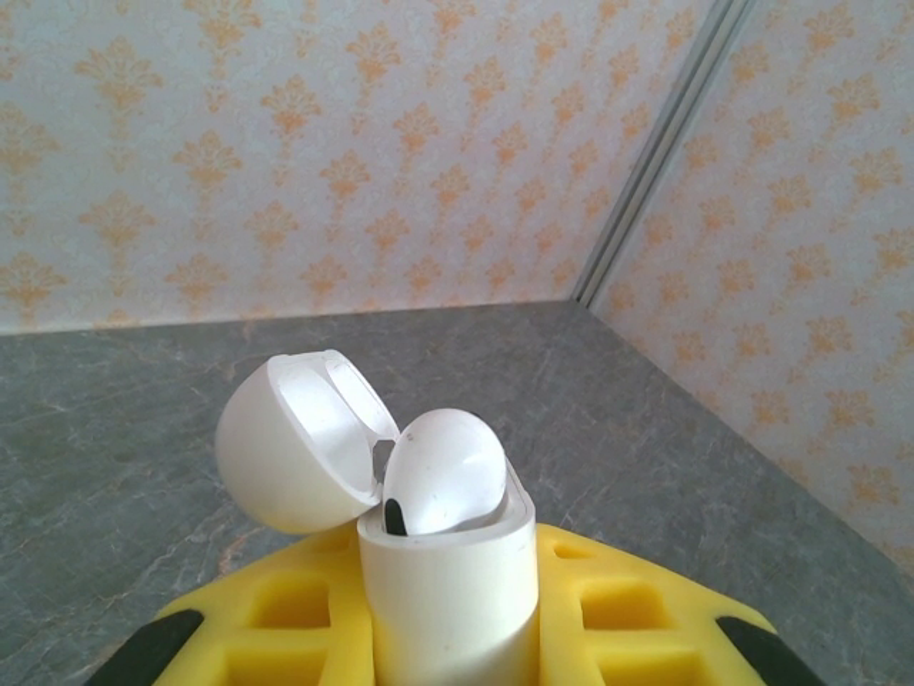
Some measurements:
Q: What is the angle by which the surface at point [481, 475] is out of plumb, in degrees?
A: 48
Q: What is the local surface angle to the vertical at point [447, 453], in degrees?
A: 65
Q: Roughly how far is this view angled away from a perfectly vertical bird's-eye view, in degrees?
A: 59
